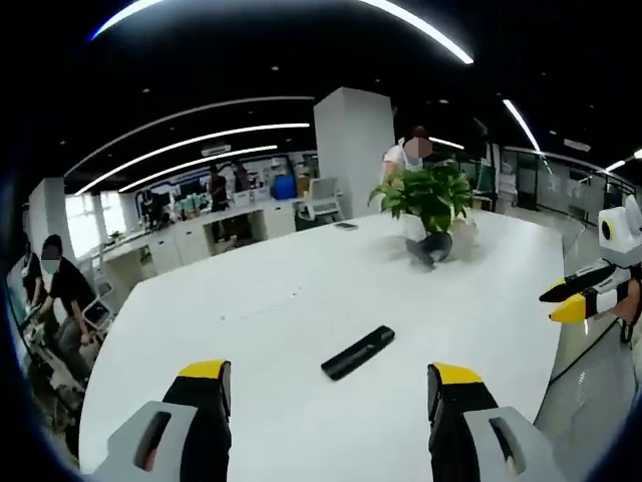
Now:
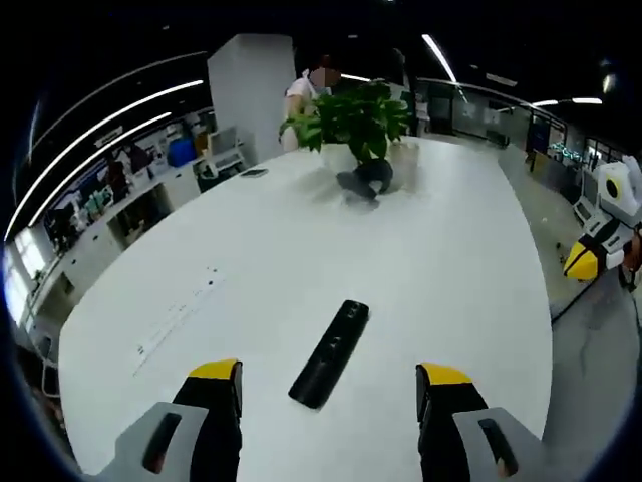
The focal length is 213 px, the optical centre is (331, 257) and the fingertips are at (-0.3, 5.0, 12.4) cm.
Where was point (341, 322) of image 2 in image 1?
[374, 336]
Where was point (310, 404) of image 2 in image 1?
[332, 375]
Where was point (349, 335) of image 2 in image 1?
[377, 346]
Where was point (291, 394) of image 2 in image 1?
[322, 366]
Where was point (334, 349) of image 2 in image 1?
[364, 351]
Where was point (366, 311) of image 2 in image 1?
[393, 336]
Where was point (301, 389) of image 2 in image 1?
[331, 366]
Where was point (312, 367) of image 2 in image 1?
[344, 356]
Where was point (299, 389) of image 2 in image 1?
[329, 365]
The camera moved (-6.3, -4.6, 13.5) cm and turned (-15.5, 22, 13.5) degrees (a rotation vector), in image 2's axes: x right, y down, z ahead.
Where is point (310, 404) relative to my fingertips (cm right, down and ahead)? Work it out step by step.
In image 1: (332, 375)
Lens distortion: too large to triangulate
Estimated depth ≈ 18.9 cm
Right of the camera ≈ -2.3 cm
Down from the camera ≈ 15.8 cm
Offset = (right, down, depth) - fingertips = (-2.3, 15.8, 18.9) - (-0.3, 5.0, 12.4) = (-2.0, 10.8, 6.5) cm
If I closed now, would that point be between the fingertips? no
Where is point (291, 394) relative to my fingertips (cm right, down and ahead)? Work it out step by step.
In image 1: (322, 366)
Lens distortion: too large to triangulate
Estimated depth ≈ 20.0 cm
Right of the camera ≈ -4.5 cm
Down from the camera ≈ 15.3 cm
Offset = (right, down, depth) - fingertips = (-4.5, 15.3, 20.0) - (-0.3, 5.0, 12.4) = (-4.2, 10.3, 7.6) cm
If I closed now, would that point be between the fingertips? no
